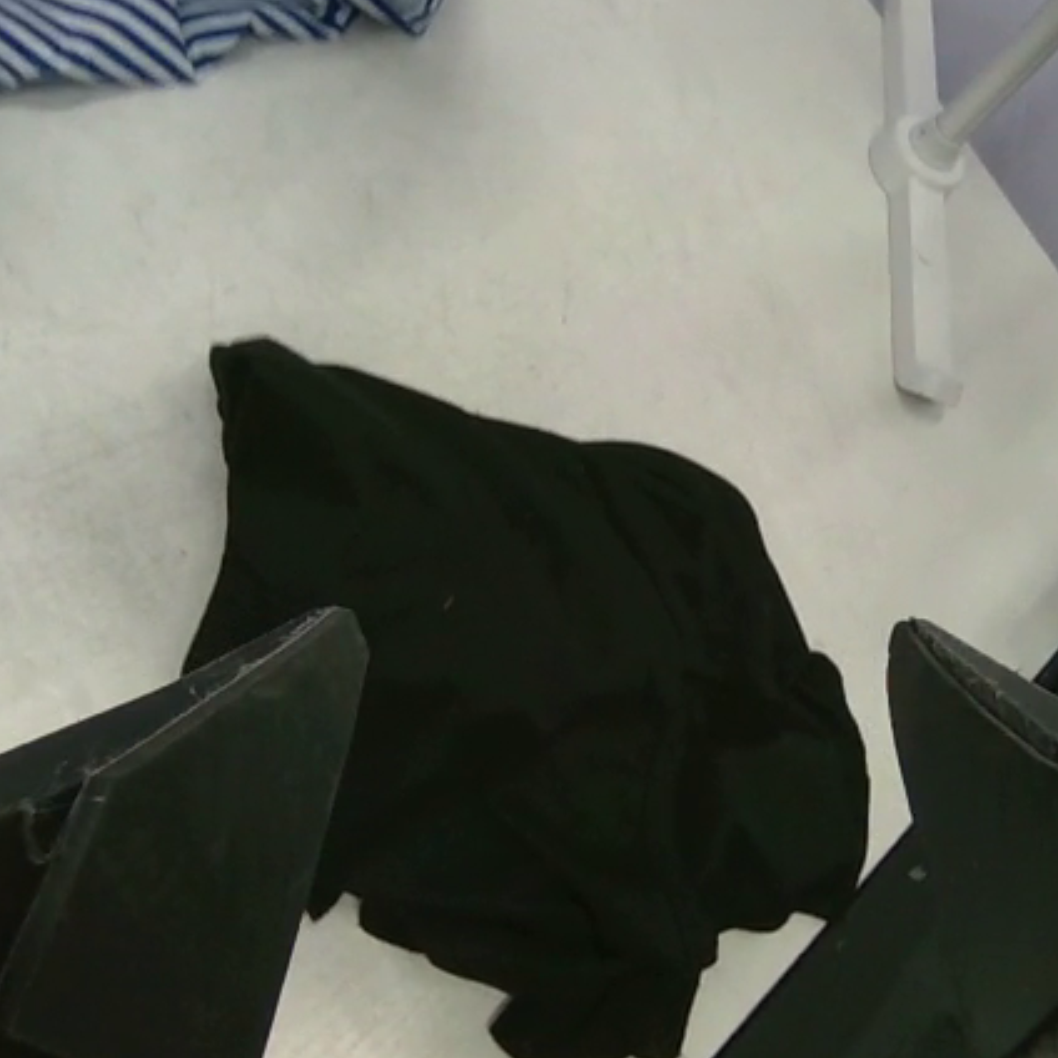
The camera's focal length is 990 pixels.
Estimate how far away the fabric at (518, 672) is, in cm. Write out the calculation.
True size: about 20.8 cm
Edge pixels: (438, 964), (582, 445)
Size in the image = sqrt((582 - 438)^2 + (964 - 445)^2) = 539 px
Depth = focal length * true size / size in the image = 990 * 20.8 / 539 = 38.2 cm
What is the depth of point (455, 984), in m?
0.345
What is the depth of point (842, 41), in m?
0.658
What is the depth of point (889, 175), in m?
0.616
